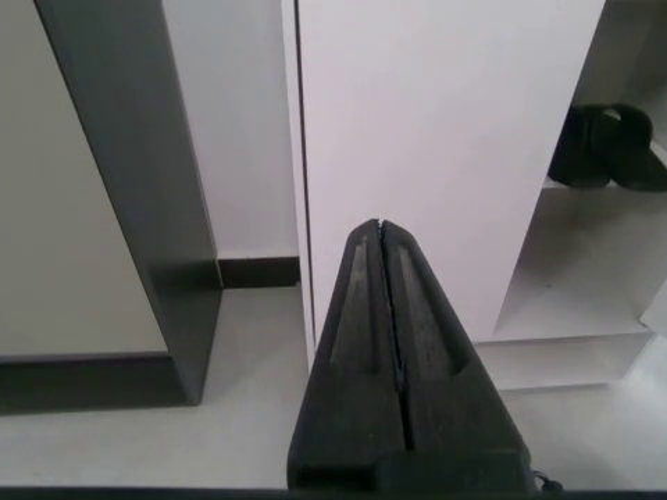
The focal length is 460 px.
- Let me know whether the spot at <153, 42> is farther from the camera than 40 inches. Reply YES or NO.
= NO
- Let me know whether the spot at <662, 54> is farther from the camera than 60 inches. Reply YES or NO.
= NO
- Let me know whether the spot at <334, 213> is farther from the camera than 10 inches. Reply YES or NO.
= YES
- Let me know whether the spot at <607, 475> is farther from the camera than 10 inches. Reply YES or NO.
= YES
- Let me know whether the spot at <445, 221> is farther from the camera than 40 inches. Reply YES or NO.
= NO
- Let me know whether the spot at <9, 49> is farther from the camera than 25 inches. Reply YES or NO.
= NO
